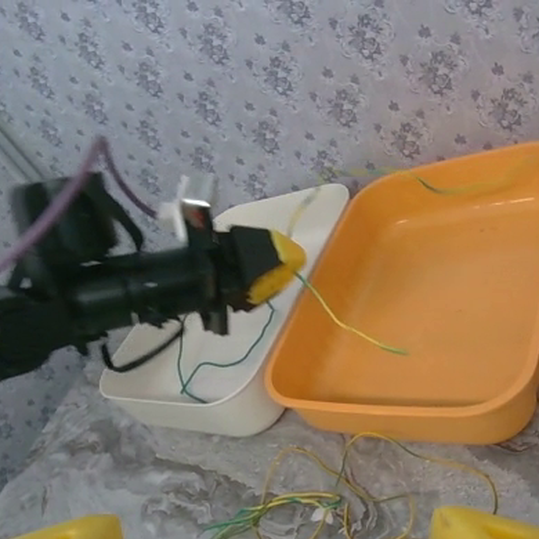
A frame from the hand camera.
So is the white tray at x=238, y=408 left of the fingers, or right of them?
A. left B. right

A. left

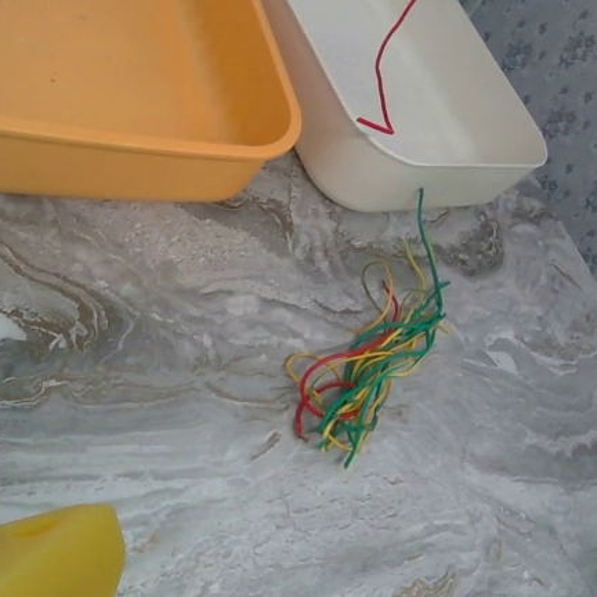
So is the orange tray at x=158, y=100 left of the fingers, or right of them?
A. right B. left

B. left

